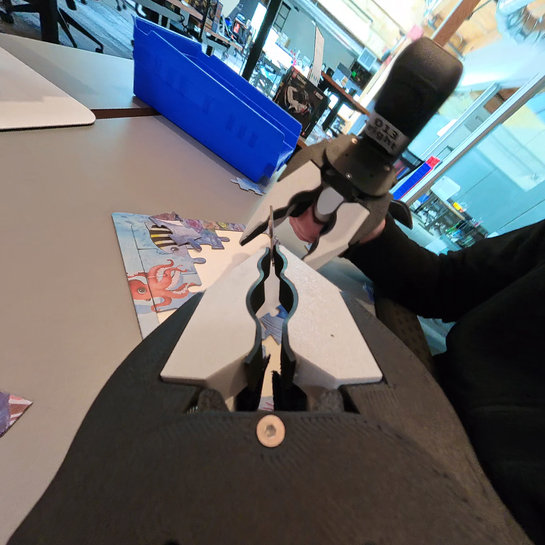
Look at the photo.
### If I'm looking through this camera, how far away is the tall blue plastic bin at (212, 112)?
15.3in.

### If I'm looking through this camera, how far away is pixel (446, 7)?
150.2in.

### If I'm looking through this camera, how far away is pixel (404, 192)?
150.7in.

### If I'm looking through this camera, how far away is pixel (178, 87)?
14.9in.

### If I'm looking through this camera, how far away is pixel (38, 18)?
78.9in.

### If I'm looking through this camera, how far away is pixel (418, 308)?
15.6in.

